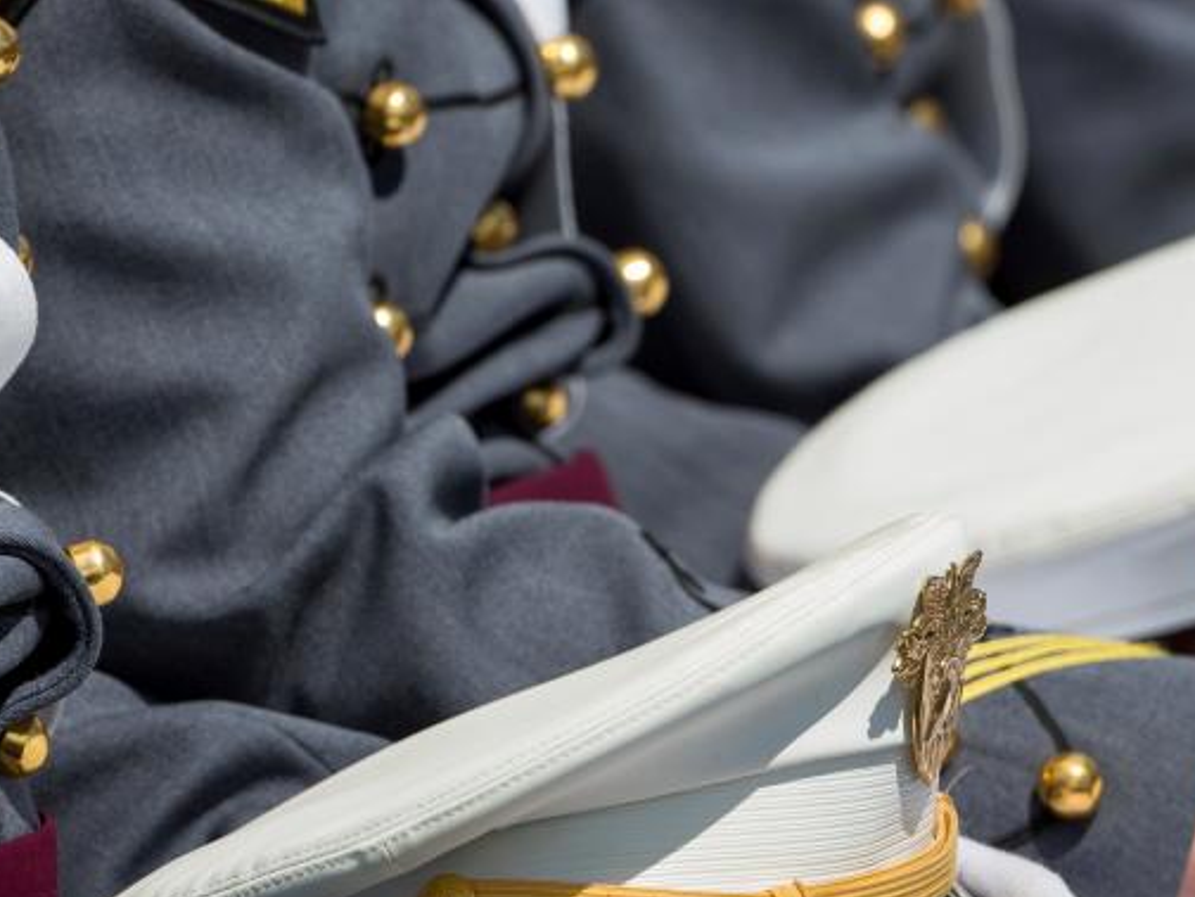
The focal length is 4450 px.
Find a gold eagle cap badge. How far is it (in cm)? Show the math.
Pixel: (940, 660)
Opposite edges: (923, 779), (954, 563)
Apparent size = sqrt((954 - 923)^2 + (779 - 563)^2) = 218 px
Real size ≈ 6.2 cm
Distance = focal length * real size / apparent size = 4450 * 6.2 / 218 = 126.6 cm
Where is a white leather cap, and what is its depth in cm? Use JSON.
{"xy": [601, 784], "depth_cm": 122.0}
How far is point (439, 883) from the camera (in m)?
1.244
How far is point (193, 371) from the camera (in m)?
1.386
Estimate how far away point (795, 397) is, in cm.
179.4
